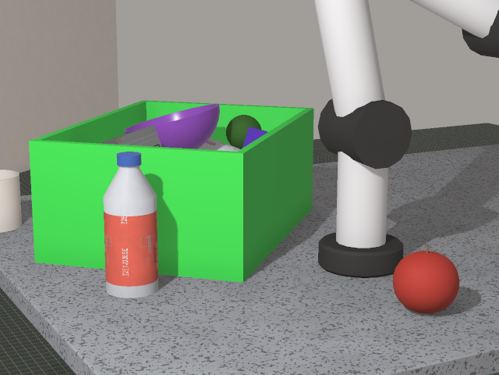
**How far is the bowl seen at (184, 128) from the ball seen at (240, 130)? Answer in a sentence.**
The bowl seen at (184, 128) and the ball seen at (240, 130) are 13 centimeters apart.

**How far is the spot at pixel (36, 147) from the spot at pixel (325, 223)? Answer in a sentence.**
The spot at pixel (36, 147) and the spot at pixel (325, 223) are 49 centimeters apart.

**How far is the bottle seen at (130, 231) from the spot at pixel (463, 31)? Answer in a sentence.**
The bottle seen at (130, 231) and the spot at pixel (463, 31) are 51 centimeters apart.

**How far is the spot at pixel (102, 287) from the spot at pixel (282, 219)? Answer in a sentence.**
The spot at pixel (102, 287) and the spot at pixel (282, 219) are 32 centimeters apart.

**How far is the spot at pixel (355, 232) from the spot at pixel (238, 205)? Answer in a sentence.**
The spot at pixel (355, 232) and the spot at pixel (238, 205) are 17 centimeters apart.

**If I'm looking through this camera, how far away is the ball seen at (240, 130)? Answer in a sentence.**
In camera coordinates, the ball seen at (240, 130) has a depth of 157 centimeters.

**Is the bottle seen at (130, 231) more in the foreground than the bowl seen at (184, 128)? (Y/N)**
Y.

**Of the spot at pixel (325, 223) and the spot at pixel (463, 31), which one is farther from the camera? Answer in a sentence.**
Of the spot at pixel (463, 31) and the spot at pixel (325, 223), the one with the larger depth is the spot at pixel (325, 223).

